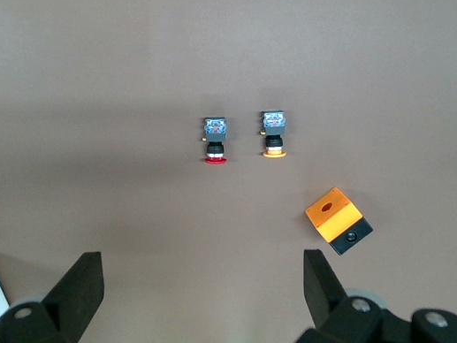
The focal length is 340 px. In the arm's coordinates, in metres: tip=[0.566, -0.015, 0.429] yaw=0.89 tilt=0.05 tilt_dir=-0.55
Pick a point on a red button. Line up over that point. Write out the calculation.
Red button: pixel (216, 139)
Where the gripper would land: (215, 128)
Error right in the image ≈ 0.002 m
Error up in the image ≈ -0.018 m
Image right, in the arm's axes = (cos(yaw), sin(yaw)) = (cos(0.89), sin(0.89)) = (0.629, 0.777)
Image up, in the arm's axes = (-sin(yaw), cos(yaw)) = (-0.777, 0.629)
Move = error right × image right + error up × image up = 0.002 × (0.629, 0.777) + (-0.018) × (-0.777, 0.629) = (0.015, -0.010) m
New position = tip + move = (0.566, -0.015) + (0.015, -0.010) = (0.581, -0.025) m
Distance to move = √(0.015² + (-0.010)²) = 0.018 m
Lined up before moving (within 0.02 m)? 0.018 < 0.02, so yes
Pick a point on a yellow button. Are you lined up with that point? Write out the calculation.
Yellow button: pixel (274, 135)
Where the gripper would land: (215, 128)
Error right in the image ≈ 0.099 m
Error up in the image ≈ -0.014 m
Image right, in the arm's axes = (cos(yaw), sin(yaw)) = (cos(0.89), sin(0.89)) = (0.629, 0.777)
Image up, in the arm's axes = (-sin(yaw), cos(yaw)) = (-0.777, 0.629)
Move = error right × image right + error up × image up = 0.099 × (0.629, 0.777) + (-0.014) × (-0.777, 0.629) = (0.073, 0.068) m
New position = tip + move = (0.566, -0.015) + (0.073, 0.068) = (0.639, 0.053) m
Distance to move = √(0.073² + 0.068²) = 0.100 m
Lined up (within 0.02 m)? 0.100 ≥ 0.02, so no
